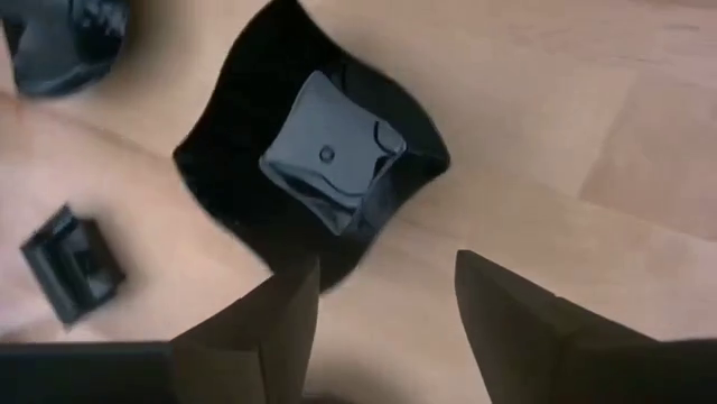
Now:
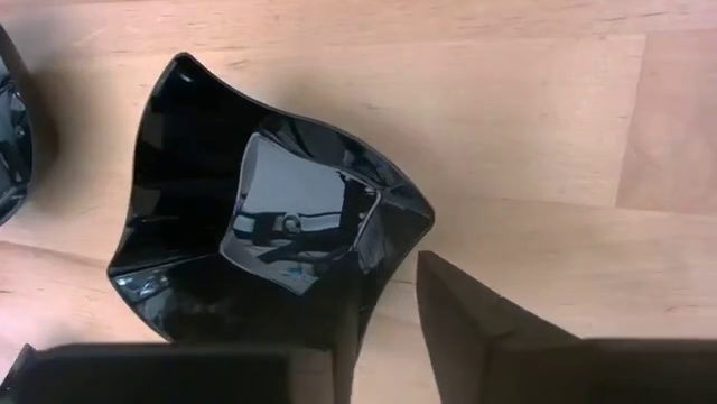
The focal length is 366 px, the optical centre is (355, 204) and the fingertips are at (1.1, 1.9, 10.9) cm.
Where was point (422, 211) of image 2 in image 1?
[439, 156]
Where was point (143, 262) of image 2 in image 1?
[200, 153]
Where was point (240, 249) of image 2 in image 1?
[275, 168]
